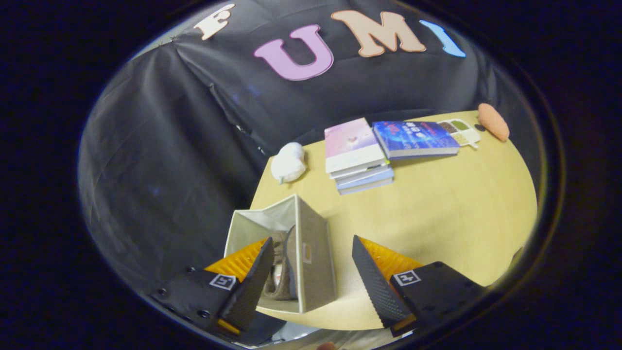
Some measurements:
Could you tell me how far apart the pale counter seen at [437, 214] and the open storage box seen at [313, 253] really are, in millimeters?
That's roughly 300mm.
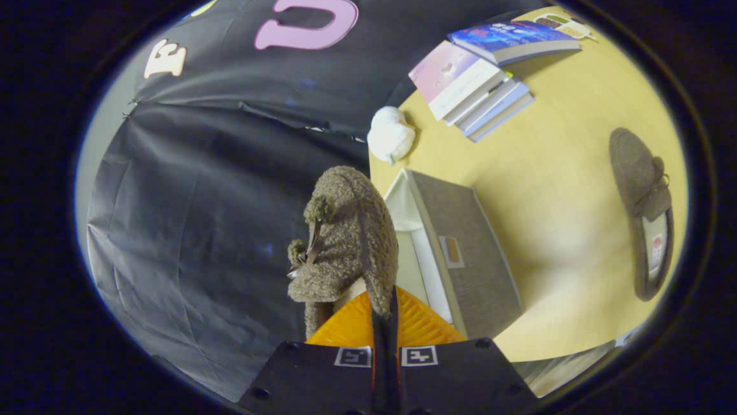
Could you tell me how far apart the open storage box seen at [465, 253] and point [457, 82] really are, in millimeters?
That's roughly 324mm.
